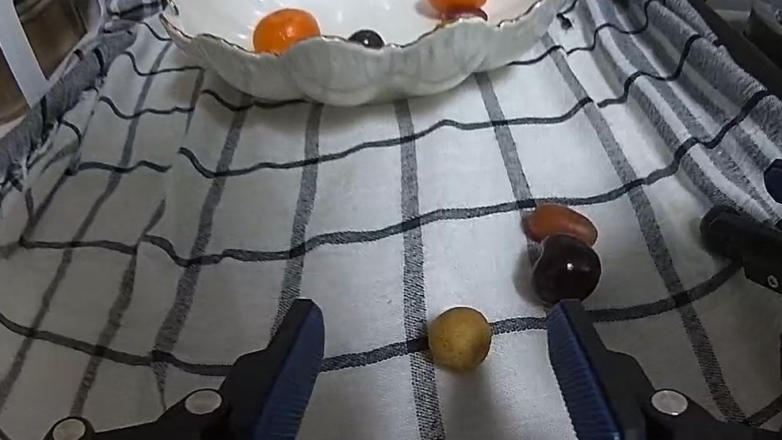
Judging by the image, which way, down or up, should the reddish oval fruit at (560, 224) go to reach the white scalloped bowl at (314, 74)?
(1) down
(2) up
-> (2)
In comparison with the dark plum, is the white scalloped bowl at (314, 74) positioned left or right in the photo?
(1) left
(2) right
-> (1)
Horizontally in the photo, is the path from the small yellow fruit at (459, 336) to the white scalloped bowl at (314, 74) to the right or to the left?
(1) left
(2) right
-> (1)
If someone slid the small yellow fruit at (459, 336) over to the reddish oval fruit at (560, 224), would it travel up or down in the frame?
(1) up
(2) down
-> (1)
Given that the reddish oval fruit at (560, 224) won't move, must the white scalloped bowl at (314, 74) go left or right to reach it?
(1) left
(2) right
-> (2)
